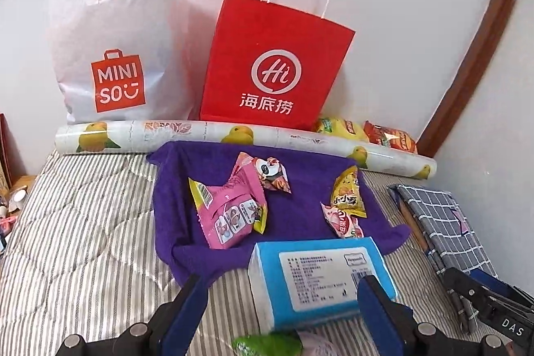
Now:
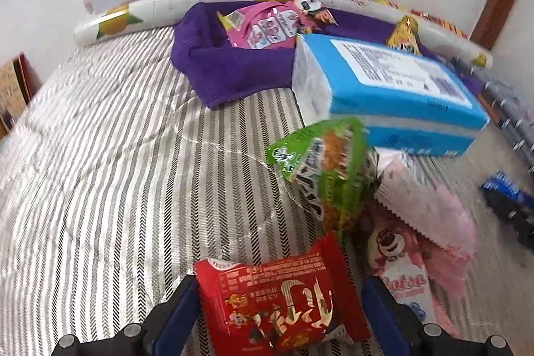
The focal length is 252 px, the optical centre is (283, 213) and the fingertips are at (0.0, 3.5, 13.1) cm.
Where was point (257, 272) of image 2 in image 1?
out of view
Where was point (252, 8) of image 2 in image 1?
[220, 193]
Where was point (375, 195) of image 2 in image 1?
out of view
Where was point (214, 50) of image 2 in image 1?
[191, 248]
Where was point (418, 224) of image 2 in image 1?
out of view
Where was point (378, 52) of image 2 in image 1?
[313, 259]
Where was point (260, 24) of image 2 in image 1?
[226, 215]
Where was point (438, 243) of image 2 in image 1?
out of view
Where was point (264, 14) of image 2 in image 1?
[229, 204]
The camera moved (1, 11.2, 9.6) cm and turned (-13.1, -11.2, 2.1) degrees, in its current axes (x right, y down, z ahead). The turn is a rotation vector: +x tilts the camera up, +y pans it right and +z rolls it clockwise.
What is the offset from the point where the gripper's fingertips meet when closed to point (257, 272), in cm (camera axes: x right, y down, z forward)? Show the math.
In image 1: out of view, so can't triangulate
Depth by eye ~ 10.4 cm
Right of the camera = (x - centre x) * depth / focal length = (257 - 283) * 10.4 / 252 = -1.1 cm
Down from the camera = (y - centre y) * depth / focal length = (272 - 213) * 10.4 / 252 = 2.4 cm
From the fingertips = (right, down, depth) - fingertips = (-1.1, 2.4, 10.4) - (0.0, 3.5, 13.1) = (-1.1, -1.1, -2.7) cm
Would closing now pinch that exact spot? maybe
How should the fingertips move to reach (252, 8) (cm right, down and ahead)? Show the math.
In image 1: (220, 193)
Lens distortion: too large to triangulate
Depth by eye ~ 18.3 cm
Right of the camera ~ -2.9 cm
Down from the camera ~ -19.9 cm
From the fingertips = (right, down, depth) - fingertips = (-2.9, -19.9, 18.3) - (0.0, 3.5, 13.1) = (-2.9, -23.4, 5.2) cm
Would closing now pinch that exact spot? no
